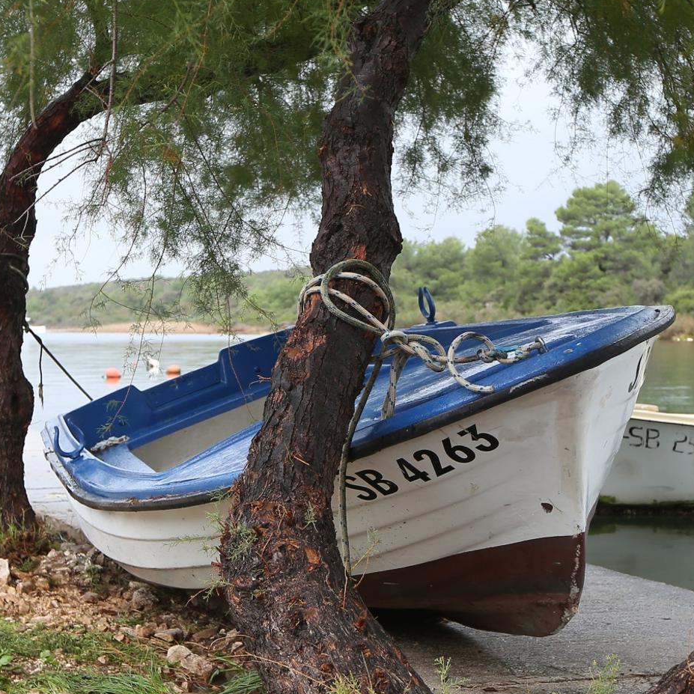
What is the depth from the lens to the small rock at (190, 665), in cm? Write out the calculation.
Edges: (168, 649), (211, 675)
Physical span parallel to the image plane: about 19.4 cm
Span in the image = sqrt((211 - 168)^2 + (675 - 649)^2) = 50 px
Focal length: about 1080 px
Depth = focal length * physical span / span in the image = 1080 * 19.4 / 50 = 419.0 cm
